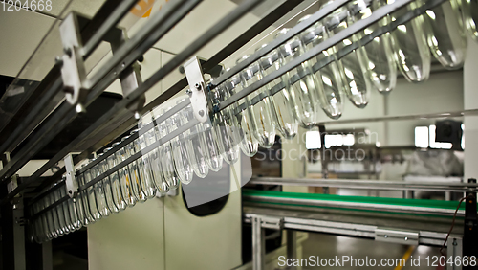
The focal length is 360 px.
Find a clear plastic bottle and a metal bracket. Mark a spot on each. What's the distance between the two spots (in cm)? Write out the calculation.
Clear plastic bottle: at (350, 60), depth: about 47.8 cm
Metal bracket: at (73, 60), depth: about 45.3 cm
Gap in the image plane: about 35.4 cm
Depth gap = 47.8 - 45.3 = 2.5 cm
Straight-line distance = sqrt(gap in the image plane^2 + depth gap^2) = sqrt(35.4^2 + 2.5^2) = 35.5 cm
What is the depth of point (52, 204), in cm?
68.8
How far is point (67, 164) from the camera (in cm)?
63.7
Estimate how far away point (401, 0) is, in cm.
40.7
